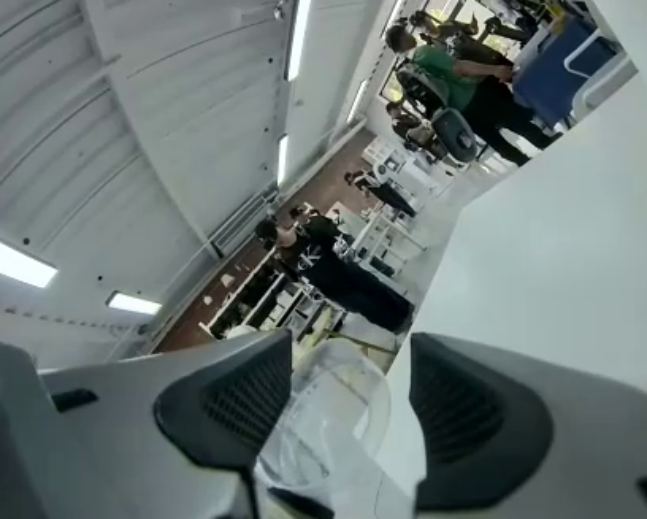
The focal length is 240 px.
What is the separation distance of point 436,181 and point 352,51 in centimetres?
291.1

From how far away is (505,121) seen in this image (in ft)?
3.94

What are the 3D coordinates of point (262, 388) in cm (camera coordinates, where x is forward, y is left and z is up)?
(8.5, 2.3, -4.8)

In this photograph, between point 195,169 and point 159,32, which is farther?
point 195,169

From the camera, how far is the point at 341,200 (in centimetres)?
450.5

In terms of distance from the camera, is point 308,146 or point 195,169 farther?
point 308,146

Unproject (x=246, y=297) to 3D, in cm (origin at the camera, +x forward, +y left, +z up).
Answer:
(420.0, 134.6, -68.3)

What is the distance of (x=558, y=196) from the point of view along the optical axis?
25.5 centimetres

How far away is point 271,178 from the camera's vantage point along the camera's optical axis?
14.803 ft

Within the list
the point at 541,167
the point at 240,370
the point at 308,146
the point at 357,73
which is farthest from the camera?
the point at 308,146

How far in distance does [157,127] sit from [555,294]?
8.836 feet

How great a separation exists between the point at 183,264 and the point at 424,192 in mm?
4557

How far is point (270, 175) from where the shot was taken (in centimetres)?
446.2

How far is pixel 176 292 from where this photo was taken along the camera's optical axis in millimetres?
4193

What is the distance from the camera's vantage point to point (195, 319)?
165.29 inches

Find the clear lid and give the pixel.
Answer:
[330, 421]

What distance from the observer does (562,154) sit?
27.3cm

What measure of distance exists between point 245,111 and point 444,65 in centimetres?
244.6
